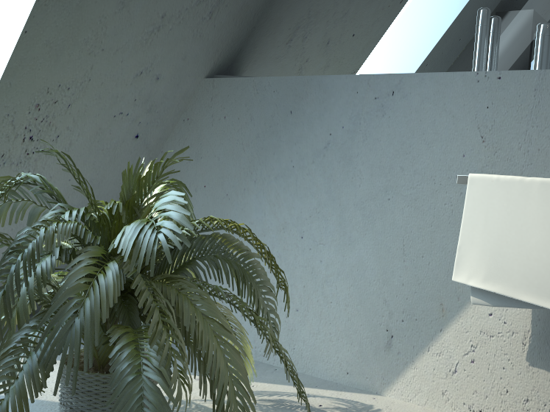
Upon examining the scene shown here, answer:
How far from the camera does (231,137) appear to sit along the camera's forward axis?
2894 mm

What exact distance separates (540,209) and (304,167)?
3.31 ft

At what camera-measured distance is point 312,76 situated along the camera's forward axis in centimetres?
265

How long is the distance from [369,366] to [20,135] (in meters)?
1.61

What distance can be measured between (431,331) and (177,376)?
124cm

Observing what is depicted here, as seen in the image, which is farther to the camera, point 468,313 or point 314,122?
point 314,122

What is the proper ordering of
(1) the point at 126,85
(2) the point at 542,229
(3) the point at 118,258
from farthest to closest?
1. (1) the point at 126,85
2. (2) the point at 542,229
3. (3) the point at 118,258

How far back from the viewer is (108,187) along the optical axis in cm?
308

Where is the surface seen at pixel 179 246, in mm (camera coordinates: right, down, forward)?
(-213, 89, 1457)

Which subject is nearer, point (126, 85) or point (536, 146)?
point (536, 146)

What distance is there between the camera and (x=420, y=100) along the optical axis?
2.38 meters

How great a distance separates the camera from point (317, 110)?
264 centimetres

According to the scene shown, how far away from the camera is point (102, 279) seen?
152 centimetres

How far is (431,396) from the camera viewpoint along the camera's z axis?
93.7 inches

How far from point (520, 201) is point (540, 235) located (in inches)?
4.7

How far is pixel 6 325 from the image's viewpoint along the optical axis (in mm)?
1561

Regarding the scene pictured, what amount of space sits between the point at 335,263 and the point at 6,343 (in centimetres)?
142

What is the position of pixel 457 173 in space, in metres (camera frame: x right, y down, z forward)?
(0.65, -0.12, 2.31)

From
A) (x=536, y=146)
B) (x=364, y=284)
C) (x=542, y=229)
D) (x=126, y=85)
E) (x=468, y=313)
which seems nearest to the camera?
(x=542, y=229)

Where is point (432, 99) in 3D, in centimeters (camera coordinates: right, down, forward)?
(57, -38, 236)

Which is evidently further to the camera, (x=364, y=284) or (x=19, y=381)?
(x=364, y=284)

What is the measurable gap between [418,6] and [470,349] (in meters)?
1.30

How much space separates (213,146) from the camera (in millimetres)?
2954
